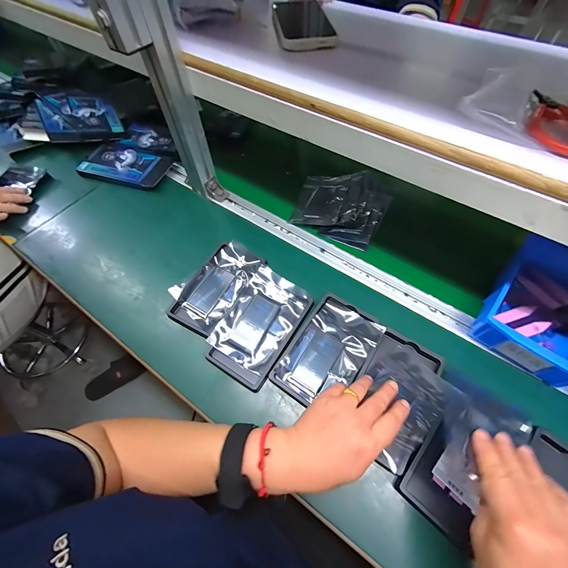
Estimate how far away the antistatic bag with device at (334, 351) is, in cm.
39.6
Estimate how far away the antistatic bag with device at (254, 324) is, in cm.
42.0
